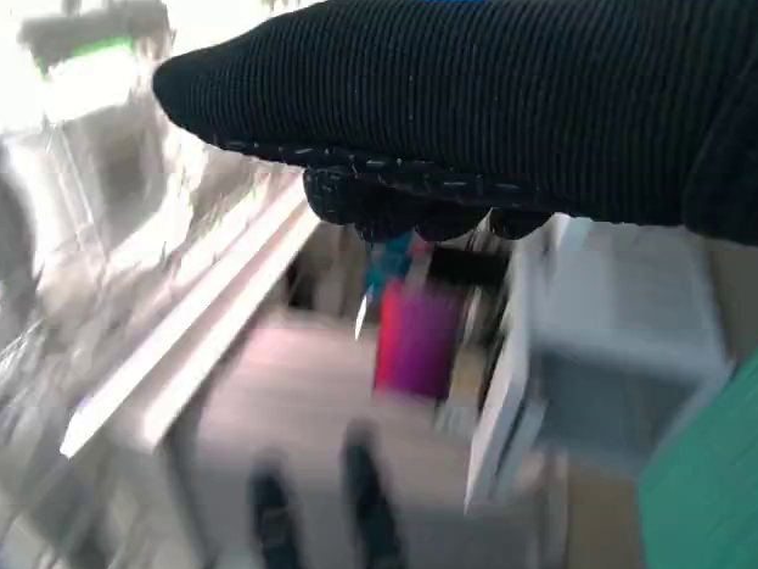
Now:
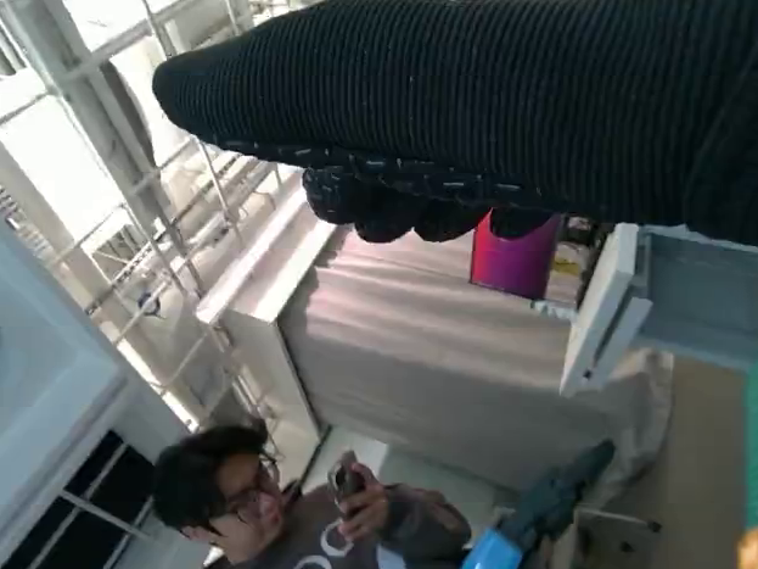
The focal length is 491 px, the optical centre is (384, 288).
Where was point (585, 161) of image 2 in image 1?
on the gripper
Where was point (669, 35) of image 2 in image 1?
on the gripper
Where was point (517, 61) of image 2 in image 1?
on the gripper
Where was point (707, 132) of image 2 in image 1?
on the gripper
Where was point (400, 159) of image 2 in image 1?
on the gripper
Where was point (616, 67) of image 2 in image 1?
on the gripper
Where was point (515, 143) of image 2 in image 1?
on the gripper
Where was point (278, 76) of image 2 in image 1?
on the gripper
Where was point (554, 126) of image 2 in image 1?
on the gripper
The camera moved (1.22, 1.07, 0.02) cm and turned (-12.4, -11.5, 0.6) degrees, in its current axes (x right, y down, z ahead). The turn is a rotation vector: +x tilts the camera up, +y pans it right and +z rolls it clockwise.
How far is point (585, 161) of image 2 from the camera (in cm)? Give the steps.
Same point in image 1: it moves with the camera, so can't triangulate
Estimated depth ≈ 6.2 cm
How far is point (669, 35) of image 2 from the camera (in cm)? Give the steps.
Same point in image 1: it moves with the camera, so can't triangulate
Estimated depth ≈ 5.4 cm
